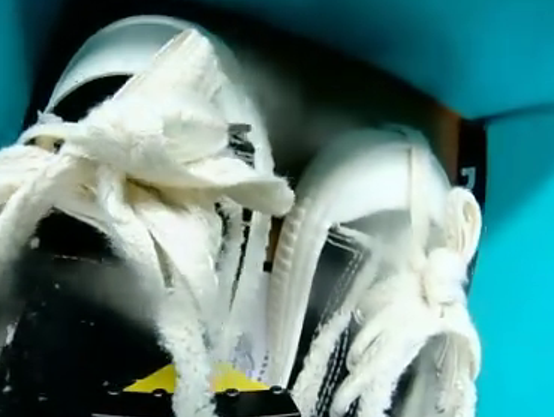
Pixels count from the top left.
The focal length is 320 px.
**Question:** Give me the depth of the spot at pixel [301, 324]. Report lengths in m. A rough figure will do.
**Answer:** 0.13 meters

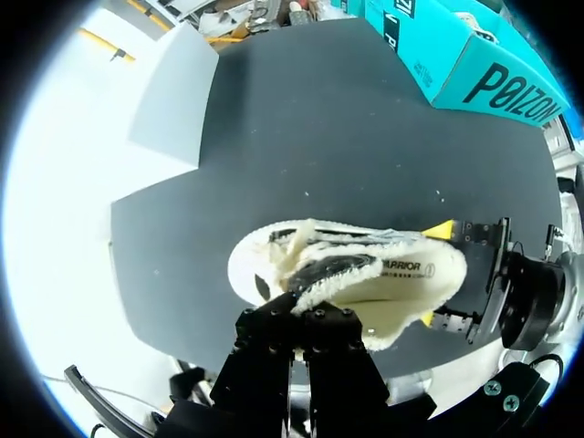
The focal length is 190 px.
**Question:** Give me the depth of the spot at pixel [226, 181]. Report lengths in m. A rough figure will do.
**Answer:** 0.26 meters

